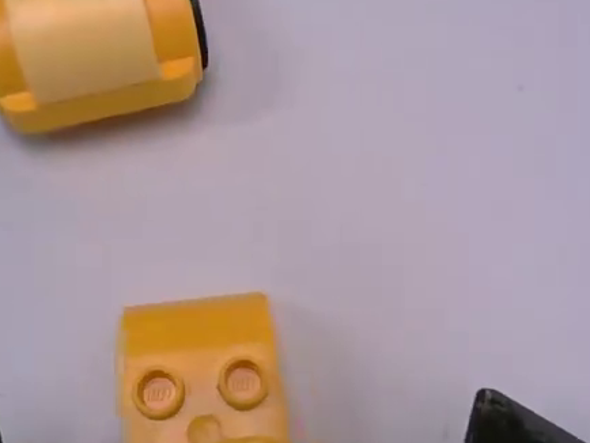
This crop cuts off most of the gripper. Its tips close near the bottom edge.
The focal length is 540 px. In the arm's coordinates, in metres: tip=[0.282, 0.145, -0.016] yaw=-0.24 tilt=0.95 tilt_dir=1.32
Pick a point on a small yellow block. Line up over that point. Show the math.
Small yellow block: pixel (207, 420)
Where the gripper would land: (235, 423)
Gap right in the picture ≈ -0.004 m
Gap up in the picture ≈ 0.000 m
Picture right, in the arm's axes = (cos(yaw), sin(yaw)) = (cos(-0.24), sin(-0.24)) = (0.971, -0.238)
Picture up, in the arm's axes = (-sin(yaw), cos(yaw)) = (0.238, 0.971)
Move = gap right × picture right + gap up × picture up = -0.004 × (0.971, -0.238) + 0.000 × (0.238, 0.971) = (-0.004, 0.001) m
New position = tip + move = (0.282, 0.145) + (-0.004, 0.001) = (0.278, 0.146) m
Distance to move = √((-0.004)² + 0.001²) = 0.004 m
Lined up already (within 0.02 m)? 0.004 < 0.02, so yes
